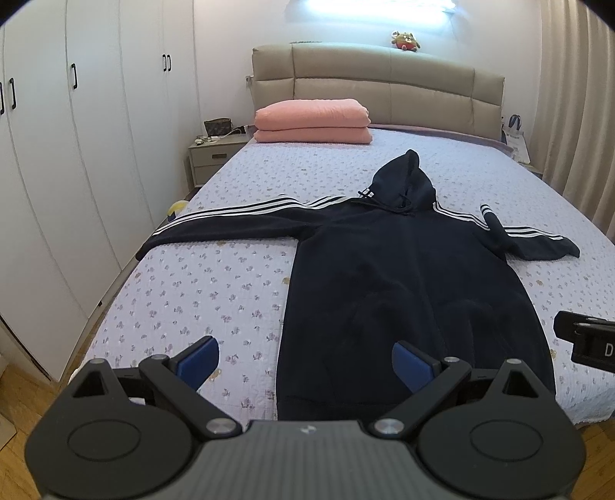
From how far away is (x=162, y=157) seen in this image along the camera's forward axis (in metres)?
1.555

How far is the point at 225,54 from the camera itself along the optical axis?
1.671 meters

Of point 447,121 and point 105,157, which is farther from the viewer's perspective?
point 447,121

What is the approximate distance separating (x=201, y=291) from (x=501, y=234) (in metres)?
0.749

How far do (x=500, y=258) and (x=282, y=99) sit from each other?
1780mm

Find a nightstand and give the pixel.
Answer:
(210, 158)

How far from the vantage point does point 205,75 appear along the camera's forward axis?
69.57 inches

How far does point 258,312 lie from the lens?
18.62 inches

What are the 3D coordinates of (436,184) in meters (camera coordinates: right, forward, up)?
(0.470, 0.966, 0.343)

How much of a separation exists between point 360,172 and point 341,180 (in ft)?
0.409

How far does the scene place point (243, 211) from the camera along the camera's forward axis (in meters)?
0.733

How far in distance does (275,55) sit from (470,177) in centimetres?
153.2

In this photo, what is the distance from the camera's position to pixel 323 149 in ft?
4.100

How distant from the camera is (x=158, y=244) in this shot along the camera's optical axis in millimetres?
644

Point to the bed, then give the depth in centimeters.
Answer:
[215,285], 52.3 centimeters

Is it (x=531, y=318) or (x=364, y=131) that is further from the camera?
(x=364, y=131)

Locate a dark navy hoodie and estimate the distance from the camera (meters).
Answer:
(404, 277), 0.552 meters

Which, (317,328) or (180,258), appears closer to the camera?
(317,328)

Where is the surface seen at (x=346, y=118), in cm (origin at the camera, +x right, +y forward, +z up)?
(19.2, 133.8, 82.4)

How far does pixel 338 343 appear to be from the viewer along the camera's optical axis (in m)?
0.424
